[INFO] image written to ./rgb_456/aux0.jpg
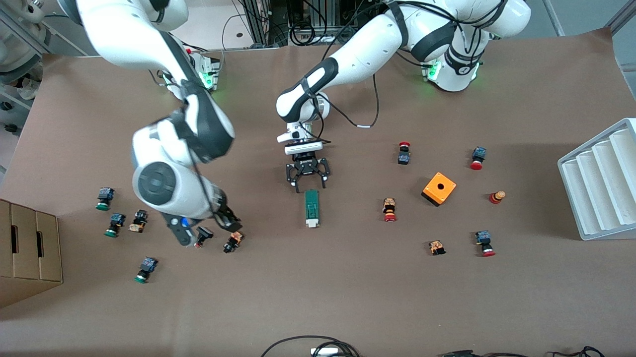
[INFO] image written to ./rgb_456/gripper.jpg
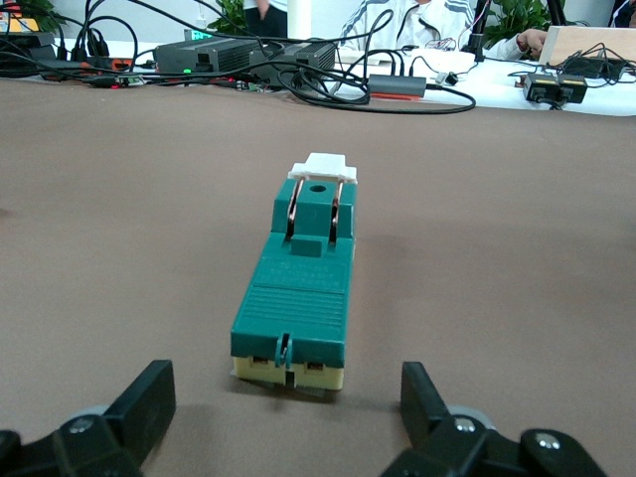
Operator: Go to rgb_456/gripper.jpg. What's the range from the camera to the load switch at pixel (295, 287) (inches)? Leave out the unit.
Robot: 6.5
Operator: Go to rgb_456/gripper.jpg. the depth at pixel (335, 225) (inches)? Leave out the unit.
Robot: 7.8
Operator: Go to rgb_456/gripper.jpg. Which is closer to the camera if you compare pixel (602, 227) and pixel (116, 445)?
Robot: pixel (116, 445)
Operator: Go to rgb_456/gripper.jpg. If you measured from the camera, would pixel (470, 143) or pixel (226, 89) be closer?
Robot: pixel (470, 143)
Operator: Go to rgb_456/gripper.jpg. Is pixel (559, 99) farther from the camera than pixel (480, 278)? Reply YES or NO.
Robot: YES
